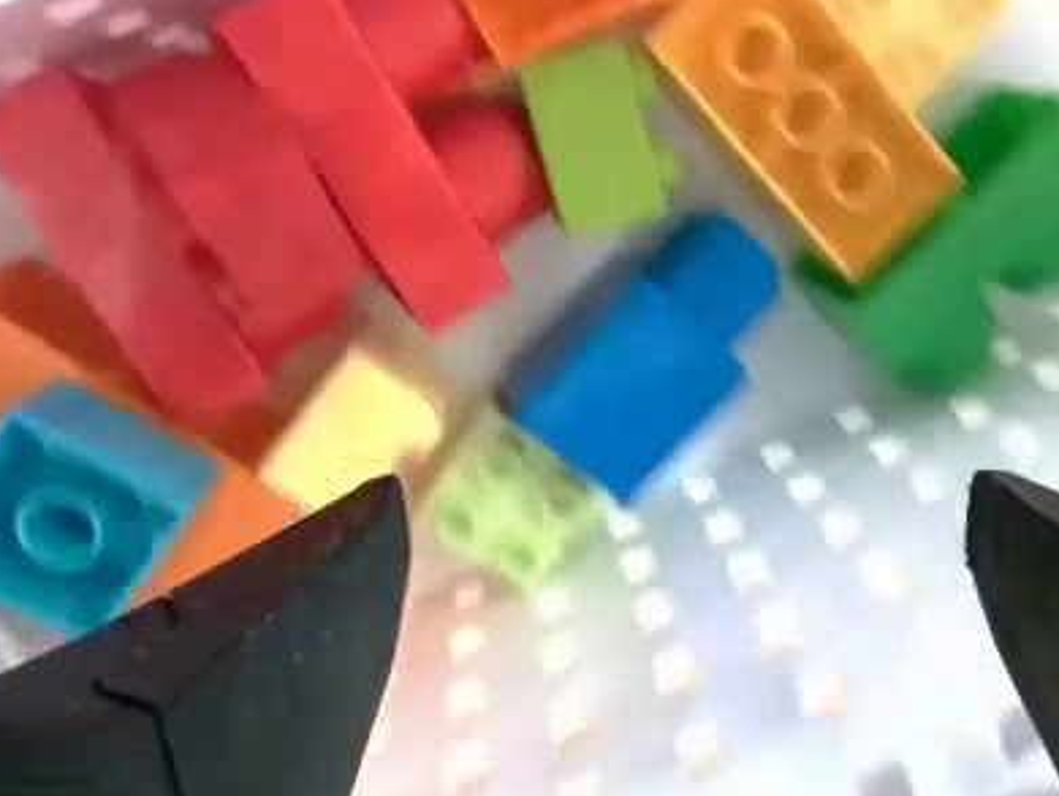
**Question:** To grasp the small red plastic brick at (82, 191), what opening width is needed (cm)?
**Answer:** 2.0 centimetres.

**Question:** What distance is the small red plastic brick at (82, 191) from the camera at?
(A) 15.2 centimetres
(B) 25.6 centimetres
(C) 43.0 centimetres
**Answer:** (A)

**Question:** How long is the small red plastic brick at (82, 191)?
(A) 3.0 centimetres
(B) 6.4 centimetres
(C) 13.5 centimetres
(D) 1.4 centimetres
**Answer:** (B)

